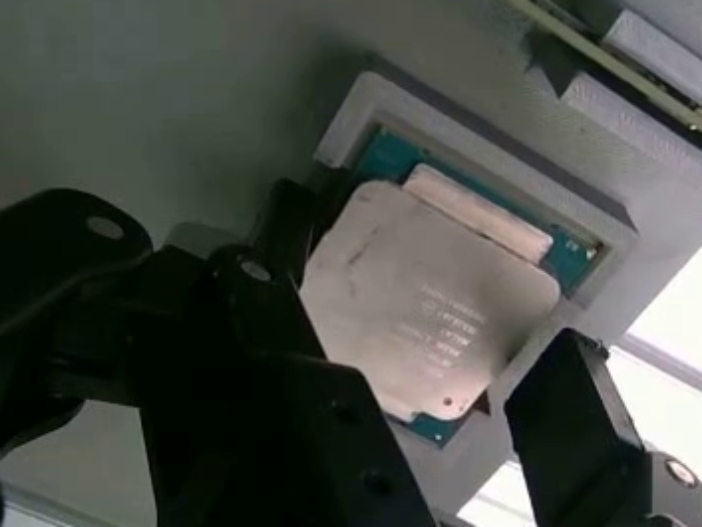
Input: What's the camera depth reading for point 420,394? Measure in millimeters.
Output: About 155 mm.
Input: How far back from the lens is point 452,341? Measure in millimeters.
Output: About 149 mm.
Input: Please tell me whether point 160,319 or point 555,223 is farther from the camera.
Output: Point 555,223.
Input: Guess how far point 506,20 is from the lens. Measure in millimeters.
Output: About 135 mm.
